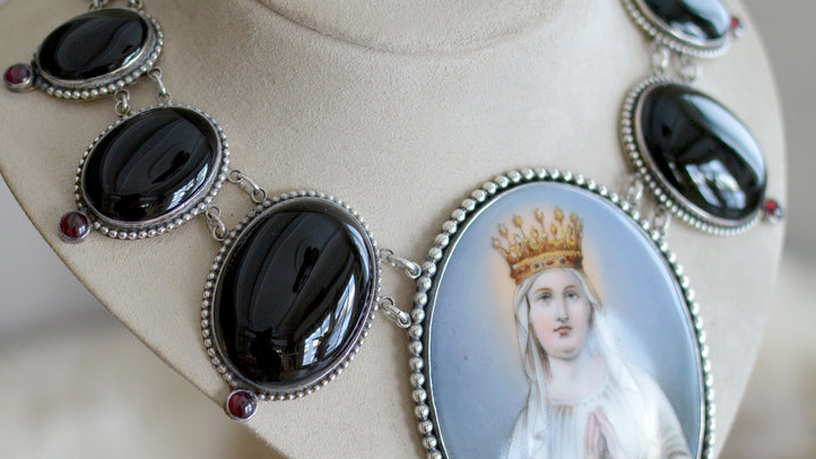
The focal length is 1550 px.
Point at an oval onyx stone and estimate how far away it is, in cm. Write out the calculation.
Pixel: (295, 293)
Edge pixels: (259, 388), (329, 202)
Apparent span = sqrt((329 - 259)^2 + (388 - 202)^2) = 199 px
Real span: about 3.8 cm
Depth = focal length * real span / apparent span = 1550 * 3.8 / 199 = 29.6 cm
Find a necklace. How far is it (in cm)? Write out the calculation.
Pixel: (486, 242)
Edge pixels: (52, 32), (710, 445)
Apparent span = sqrt((710 - 52)^2 + (445 - 32)^2) = 777 px
Real span: about 15.4 cm
Depth = focal length * real span / apparent span = 1550 * 15.4 / 777 = 30.7 cm
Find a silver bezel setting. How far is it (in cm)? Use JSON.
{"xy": [435, 434], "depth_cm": 29.8}
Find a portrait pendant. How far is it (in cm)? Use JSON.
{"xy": [567, 397], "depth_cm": 30.1}
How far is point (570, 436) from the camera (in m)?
0.301
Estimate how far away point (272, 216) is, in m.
0.301
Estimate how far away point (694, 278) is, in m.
0.329
